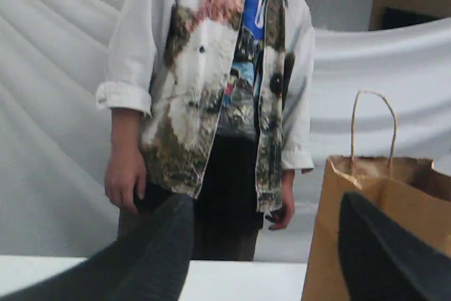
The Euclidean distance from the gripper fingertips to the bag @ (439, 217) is 274 mm.
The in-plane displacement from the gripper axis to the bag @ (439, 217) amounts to 158 mm right and 122 mm down.
